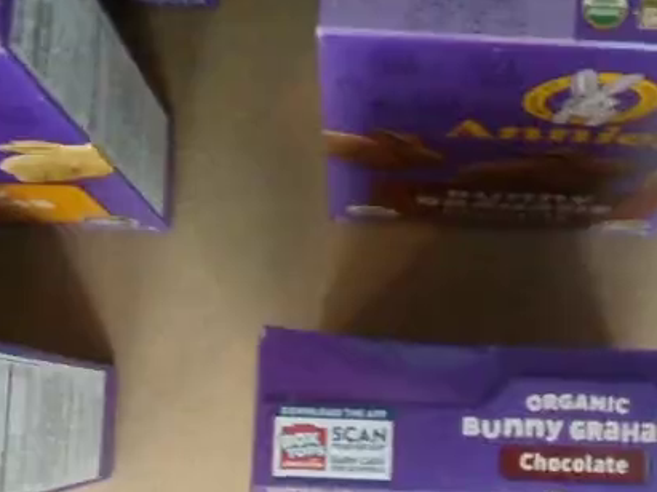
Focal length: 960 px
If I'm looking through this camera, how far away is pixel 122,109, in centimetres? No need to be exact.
32
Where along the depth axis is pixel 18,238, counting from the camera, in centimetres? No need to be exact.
41
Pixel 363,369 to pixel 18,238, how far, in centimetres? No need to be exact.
25
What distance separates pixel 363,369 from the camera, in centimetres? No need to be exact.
20
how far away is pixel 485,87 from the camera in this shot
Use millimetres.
240
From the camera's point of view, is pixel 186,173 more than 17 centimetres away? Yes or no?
Yes
